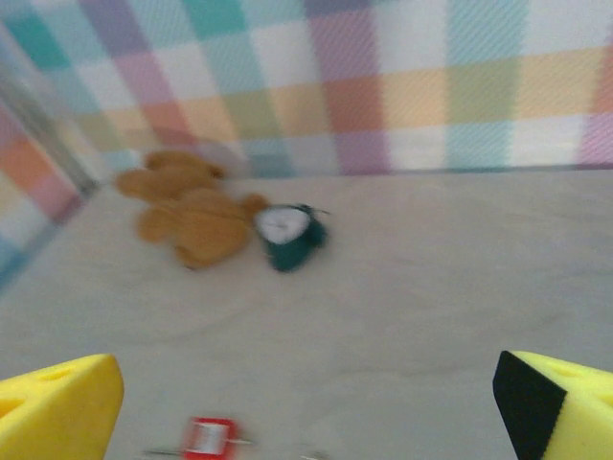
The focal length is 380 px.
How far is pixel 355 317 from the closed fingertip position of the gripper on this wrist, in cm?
37.1

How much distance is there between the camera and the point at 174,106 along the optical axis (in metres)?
0.665

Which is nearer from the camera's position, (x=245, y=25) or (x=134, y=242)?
(x=245, y=25)

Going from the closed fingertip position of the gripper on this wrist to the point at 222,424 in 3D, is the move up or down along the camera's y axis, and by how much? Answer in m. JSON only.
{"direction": "down", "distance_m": 0.167}

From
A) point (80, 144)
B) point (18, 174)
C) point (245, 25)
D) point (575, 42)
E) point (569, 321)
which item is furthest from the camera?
point (80, 144)

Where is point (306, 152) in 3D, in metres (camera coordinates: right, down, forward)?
(0.009, -0.136, 0.655)

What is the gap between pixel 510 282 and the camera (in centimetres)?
43.6

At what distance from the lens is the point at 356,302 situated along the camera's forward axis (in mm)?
467

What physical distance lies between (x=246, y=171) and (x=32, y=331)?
43.6 cm

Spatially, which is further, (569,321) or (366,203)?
(366,203)

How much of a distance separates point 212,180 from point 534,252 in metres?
0.492

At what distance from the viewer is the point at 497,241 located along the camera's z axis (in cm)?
48.1

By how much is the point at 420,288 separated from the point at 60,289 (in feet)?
1.880

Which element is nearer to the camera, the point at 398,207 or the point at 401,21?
the point at 401,21

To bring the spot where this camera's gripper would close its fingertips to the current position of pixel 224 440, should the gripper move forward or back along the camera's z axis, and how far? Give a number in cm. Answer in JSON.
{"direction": "forward", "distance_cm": 28.8}

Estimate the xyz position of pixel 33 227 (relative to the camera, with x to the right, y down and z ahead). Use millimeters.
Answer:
(-558, -8, 774)

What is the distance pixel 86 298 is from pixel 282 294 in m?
0.328

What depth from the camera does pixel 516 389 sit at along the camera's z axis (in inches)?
3.33

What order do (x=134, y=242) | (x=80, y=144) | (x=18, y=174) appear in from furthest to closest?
(x=80, y=144) > (x=18, y=174) > (x=134, y=242)

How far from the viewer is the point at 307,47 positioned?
1.737 feet

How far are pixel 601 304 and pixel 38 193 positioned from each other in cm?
96.6

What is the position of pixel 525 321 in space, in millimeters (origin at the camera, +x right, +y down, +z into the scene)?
(238, 96, 398)

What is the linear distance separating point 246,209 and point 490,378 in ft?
1.281

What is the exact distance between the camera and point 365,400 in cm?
38.2

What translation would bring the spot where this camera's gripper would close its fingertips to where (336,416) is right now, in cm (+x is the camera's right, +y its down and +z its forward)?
(3.3, 15.1, 28.5)

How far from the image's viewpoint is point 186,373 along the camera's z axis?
45.4 cm

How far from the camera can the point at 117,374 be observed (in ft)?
0.307
